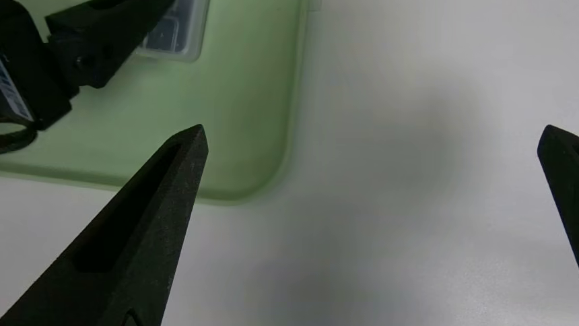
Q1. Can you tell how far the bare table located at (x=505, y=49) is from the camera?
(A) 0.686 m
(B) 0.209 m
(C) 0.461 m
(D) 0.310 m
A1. B

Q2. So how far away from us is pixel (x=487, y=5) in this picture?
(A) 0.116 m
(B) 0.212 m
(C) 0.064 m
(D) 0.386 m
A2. B

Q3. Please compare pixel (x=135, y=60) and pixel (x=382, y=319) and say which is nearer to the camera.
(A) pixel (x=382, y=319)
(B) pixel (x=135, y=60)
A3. A

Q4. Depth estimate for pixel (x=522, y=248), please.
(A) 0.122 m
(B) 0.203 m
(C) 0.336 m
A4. B

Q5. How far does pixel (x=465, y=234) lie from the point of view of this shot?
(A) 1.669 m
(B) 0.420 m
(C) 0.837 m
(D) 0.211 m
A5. D

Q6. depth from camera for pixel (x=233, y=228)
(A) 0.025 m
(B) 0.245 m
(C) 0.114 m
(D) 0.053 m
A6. B

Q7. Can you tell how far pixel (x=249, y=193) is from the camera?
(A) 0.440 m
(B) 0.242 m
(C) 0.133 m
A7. B

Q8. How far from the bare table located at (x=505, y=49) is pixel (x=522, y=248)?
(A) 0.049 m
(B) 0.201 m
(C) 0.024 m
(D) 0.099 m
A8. D

